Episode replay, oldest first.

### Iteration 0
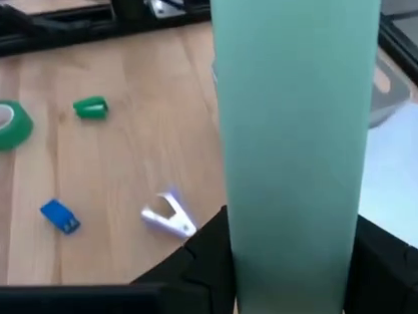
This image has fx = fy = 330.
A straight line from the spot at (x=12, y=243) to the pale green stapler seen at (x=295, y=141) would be 0.357 metres long.
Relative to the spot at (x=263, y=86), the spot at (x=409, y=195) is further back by 0.272 metres.

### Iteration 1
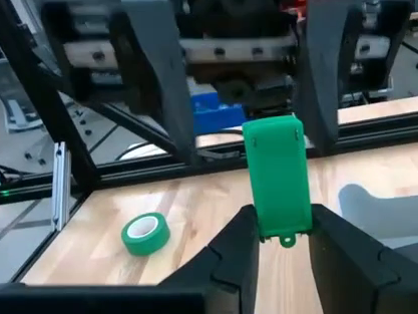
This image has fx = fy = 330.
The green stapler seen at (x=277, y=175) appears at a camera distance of 0.092 metres.
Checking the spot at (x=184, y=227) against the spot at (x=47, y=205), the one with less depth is the spot at (x=184, y=227).
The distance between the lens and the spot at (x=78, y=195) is 0.622 metres.

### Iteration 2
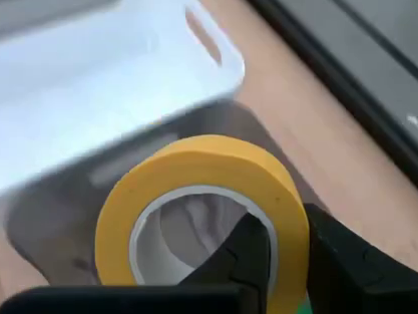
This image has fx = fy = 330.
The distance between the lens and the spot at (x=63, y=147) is 0.274 metres.

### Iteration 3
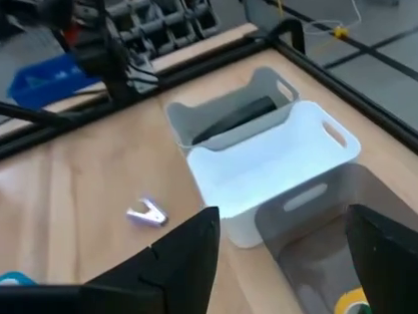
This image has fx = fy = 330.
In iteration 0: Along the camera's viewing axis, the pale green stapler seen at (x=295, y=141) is 0.065 metres out.
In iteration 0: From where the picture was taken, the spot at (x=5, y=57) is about 0.517 metres away.

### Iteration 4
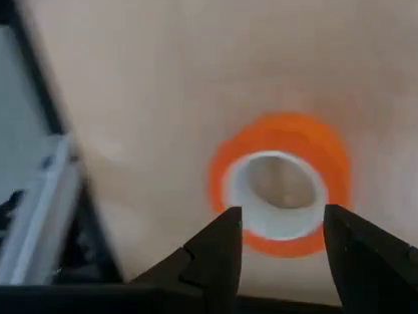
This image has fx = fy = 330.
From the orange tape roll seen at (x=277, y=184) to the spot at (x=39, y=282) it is 0.131 metres.
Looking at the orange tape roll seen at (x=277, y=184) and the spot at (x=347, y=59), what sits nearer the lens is the spot at (x=347, y=59).
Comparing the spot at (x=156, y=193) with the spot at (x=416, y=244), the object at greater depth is the spot at (x=156, y=193).
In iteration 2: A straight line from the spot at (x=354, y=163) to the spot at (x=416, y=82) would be 1.385 metres long.
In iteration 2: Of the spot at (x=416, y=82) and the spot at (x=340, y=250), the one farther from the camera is the spot at (x=416, y=82).

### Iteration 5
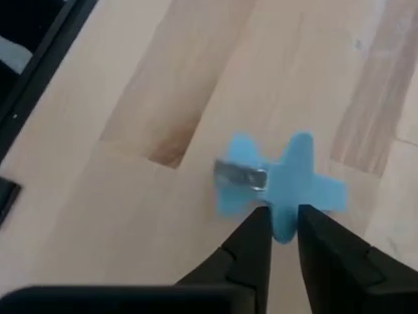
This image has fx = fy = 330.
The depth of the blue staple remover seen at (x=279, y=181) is 0.131 metres.
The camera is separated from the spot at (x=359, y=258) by 0.063 metres.
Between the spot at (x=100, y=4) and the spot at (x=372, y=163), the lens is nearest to the spot at (x=372, y=163).
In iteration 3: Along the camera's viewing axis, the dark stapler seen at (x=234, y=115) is 0.517 metres out.
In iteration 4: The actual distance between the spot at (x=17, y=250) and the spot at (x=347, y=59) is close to 0.178 metres.
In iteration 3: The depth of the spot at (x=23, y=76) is 2.458 metres.
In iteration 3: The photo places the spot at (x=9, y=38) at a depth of 4.352 metres.
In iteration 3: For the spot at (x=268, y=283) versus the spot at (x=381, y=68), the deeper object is the spot at (x=381, y=68).
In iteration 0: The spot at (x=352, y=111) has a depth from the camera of 0.061 metres.
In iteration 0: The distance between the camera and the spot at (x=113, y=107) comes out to 0.445 metres.
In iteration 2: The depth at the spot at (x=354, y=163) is 0.264 metres.
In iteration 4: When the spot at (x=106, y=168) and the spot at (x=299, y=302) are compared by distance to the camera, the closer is the spot at (x=299, y=302).
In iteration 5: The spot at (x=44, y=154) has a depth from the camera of 0.183 metres.
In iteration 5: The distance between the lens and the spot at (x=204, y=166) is 0.164 metres.
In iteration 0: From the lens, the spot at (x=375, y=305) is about 0.066 metres away.
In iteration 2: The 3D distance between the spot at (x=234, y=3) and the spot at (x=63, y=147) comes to 0.234 metres.
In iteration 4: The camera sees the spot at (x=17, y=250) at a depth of 0.170 metres.
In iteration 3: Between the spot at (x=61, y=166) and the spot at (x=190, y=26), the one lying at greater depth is the spot at (x=190, y=26).
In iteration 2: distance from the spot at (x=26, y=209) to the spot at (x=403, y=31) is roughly 1.807 metres
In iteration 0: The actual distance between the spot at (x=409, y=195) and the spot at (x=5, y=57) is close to 0.585 metres.
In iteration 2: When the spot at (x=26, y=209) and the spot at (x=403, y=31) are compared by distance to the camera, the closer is the spot at (x=26, y=209).
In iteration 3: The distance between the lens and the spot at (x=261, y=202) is 0.347 metres.
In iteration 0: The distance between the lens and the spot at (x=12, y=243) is 0.341 metres.
